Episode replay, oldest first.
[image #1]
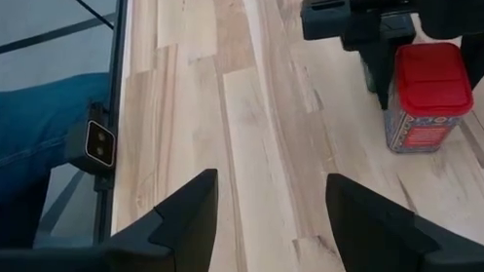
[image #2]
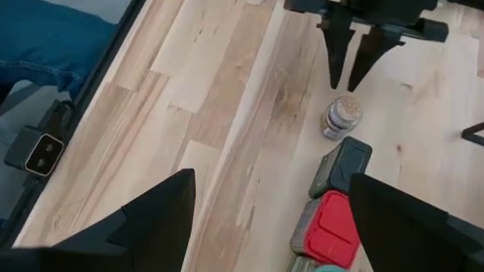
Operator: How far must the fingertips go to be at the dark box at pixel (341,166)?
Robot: 222 mm.
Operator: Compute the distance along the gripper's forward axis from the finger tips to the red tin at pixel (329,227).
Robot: 148 mm.
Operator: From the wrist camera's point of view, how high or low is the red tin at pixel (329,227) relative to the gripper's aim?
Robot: Down by 130 mm.
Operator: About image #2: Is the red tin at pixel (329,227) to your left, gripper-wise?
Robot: No.
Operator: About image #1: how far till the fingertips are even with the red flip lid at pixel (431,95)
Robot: 130 mm.
